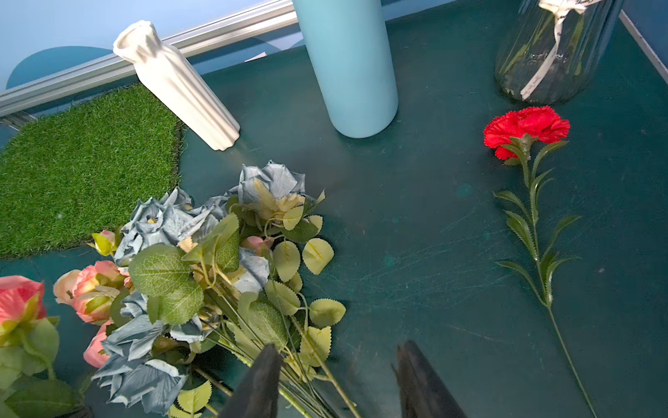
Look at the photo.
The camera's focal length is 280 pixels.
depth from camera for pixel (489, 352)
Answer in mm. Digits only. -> 266
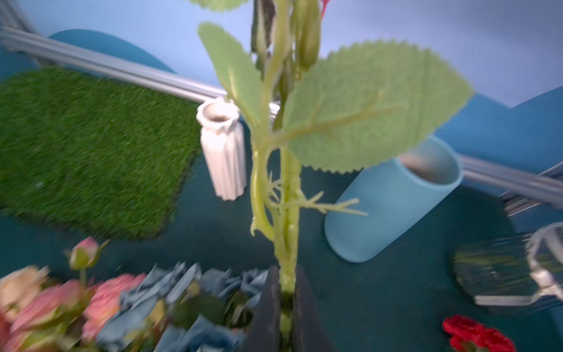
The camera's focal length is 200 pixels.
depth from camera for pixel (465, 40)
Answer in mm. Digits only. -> 282
